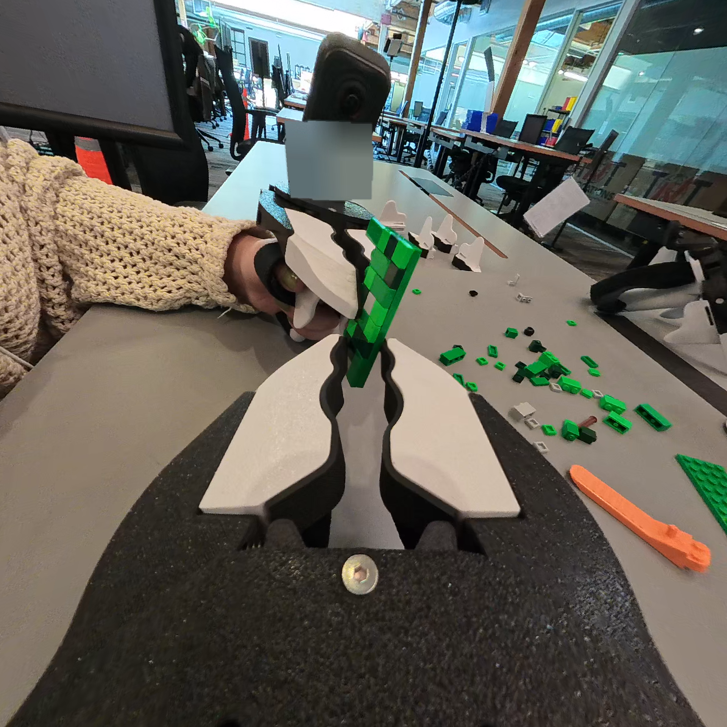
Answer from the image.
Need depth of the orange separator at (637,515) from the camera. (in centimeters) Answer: 18.5 centimeters
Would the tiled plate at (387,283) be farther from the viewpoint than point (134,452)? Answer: No
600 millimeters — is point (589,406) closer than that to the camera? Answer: Yes
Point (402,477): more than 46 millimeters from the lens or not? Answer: Yes
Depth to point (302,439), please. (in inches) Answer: 3.1 inches
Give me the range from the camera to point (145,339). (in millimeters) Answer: 238 millimeters
